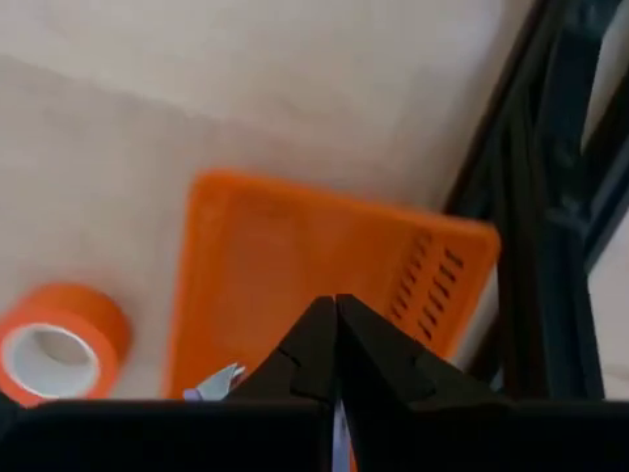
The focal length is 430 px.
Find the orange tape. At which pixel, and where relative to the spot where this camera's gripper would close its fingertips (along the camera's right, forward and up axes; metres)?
(54,357), offset (-0.153, 0.123, -0.050)

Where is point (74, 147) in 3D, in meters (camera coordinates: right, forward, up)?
(-0.110, 0.188, 0.041)

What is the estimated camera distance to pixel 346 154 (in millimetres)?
204

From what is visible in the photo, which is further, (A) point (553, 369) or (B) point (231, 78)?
(B) point (231, 78)

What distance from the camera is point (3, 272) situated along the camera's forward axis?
0.208 m

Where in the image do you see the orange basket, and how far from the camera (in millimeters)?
[262,262], 220 millimeters

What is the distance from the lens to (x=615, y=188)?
21.2cm

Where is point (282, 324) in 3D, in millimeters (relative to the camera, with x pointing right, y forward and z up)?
(-18, 237, -49)

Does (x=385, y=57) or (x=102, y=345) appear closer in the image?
(x=385, y=57)

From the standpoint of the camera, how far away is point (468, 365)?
0.261 meters

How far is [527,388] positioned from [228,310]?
146mm

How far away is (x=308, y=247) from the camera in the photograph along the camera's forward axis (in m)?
0.219

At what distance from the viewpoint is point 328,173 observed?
0.207m

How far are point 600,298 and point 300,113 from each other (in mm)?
202

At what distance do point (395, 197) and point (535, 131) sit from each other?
0.220ft

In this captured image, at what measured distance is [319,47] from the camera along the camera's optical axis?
0.184m

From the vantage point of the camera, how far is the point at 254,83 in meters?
0.186

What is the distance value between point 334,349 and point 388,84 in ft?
0.492

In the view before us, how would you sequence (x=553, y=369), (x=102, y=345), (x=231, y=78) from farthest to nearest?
(x=102, y=345), (x=231, y=78), (x=553, y=369)
